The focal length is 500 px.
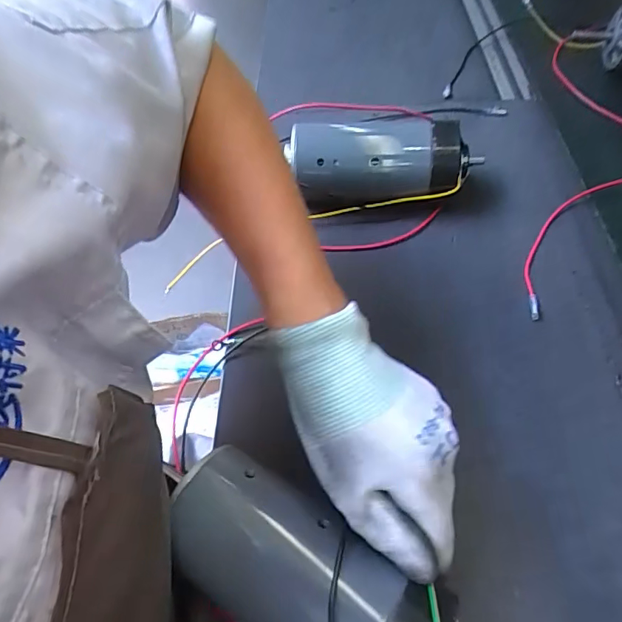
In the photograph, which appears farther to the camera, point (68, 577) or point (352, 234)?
point (352, 234)

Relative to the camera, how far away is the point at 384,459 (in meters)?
0.24

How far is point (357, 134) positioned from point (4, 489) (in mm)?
403

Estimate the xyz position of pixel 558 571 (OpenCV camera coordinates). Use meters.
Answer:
(0.152, 0.160, 0.308)

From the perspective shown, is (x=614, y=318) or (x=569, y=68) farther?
(x=569, y=68)

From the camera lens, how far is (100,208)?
18.4 centimetres

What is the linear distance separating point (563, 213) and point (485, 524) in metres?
0.31

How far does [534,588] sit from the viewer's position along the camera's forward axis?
0.996 ft

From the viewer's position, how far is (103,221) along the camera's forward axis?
18.5cm

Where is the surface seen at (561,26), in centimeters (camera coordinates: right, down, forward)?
(39.1, -44.4, 78.4)

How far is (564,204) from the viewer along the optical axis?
0.49 metres

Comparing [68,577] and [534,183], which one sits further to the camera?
[534,183]

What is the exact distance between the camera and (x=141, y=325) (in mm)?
207

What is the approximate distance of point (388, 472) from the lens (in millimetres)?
237

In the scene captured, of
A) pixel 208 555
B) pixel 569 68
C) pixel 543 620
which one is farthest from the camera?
pixel 569 68

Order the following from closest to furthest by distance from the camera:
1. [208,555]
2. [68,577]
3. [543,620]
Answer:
[68,577]
[208,555]
[543,620]

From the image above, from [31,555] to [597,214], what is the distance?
0.52 m

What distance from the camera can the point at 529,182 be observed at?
0.52m

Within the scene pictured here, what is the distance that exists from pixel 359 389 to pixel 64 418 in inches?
5.28

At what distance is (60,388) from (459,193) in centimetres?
42.8

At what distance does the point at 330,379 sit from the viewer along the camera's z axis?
249mm

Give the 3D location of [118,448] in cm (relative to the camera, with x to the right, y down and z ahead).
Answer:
(-7.2, 5.1, 18.7)

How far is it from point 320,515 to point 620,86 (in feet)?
2.22
